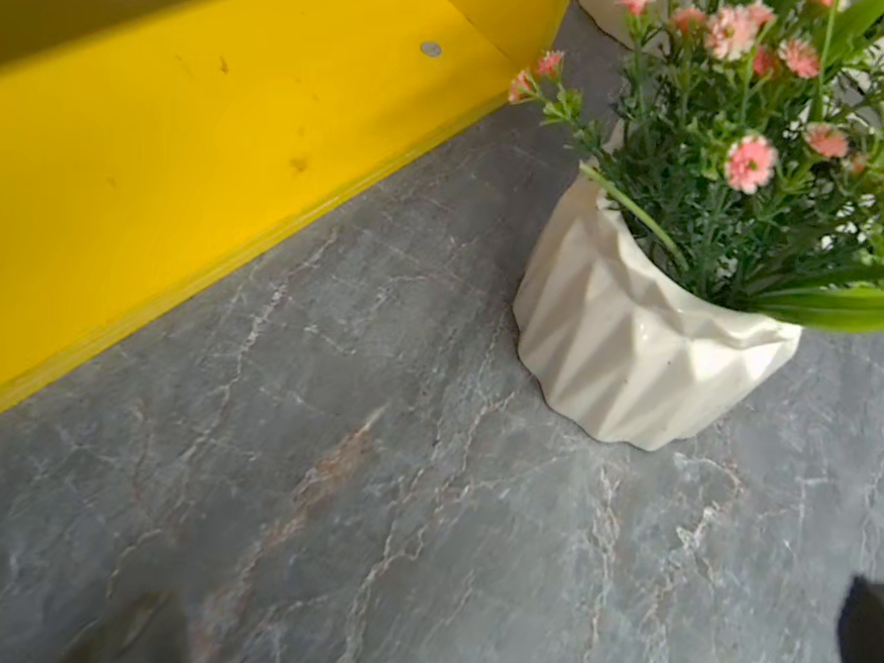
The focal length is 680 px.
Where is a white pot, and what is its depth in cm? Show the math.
Pixel: (645, 359)
Edges: (528, 264), (730, 406)
Size in pixels = sqrt((730 - 528)**2 + (406 - 264)**2) = 247 px
Physical size ~ 8.0 cm
Distance from the camera = focal length * physical size / size in pixels = 680 * 8.0 / 247 = 22.0 cm
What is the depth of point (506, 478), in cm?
23.1
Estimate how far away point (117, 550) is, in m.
0.190
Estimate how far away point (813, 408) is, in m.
0.283
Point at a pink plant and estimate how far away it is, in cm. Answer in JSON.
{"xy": [752, 157], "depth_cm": 15.5}
